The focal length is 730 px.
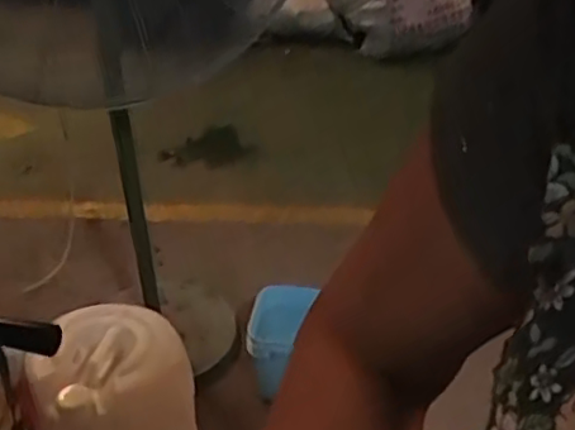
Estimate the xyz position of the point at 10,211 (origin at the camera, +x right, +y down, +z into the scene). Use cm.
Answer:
(-91.2, -1.0, 239.6)

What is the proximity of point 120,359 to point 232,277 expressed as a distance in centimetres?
74.8

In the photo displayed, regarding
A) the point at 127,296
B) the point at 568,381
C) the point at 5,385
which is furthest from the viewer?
the point at 127,296

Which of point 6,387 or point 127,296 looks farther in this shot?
point 127,296

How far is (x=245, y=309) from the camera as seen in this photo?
2.073m

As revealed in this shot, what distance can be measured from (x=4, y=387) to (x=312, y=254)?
4.278ft

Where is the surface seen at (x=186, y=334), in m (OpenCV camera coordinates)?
(-0.272, 0.324, 1.955)

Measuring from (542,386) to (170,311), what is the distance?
184.1cm

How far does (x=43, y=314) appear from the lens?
2064 millimetres

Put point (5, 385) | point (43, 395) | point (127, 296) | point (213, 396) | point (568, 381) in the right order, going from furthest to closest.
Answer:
point (127, 296)
point (213, 396)
point (43, 395)
point (5, 385)
point (568, 381)

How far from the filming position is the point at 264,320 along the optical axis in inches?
65.98

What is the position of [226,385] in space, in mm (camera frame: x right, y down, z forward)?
(-149, 413, 1750)

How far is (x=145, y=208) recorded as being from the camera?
8.234 feet

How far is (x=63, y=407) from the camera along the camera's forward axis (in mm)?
1278

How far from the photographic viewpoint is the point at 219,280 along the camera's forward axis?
214.8cm

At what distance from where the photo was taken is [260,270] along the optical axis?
87.41 inches

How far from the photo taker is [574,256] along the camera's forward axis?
0.229 metres

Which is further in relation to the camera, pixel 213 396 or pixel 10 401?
pixel 213 396

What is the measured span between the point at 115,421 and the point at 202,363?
0.546 meters

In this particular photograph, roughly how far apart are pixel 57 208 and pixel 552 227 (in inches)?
92.89

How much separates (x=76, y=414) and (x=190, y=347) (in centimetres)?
65.5

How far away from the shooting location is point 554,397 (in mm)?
223

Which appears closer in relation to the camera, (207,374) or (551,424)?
(551,424)
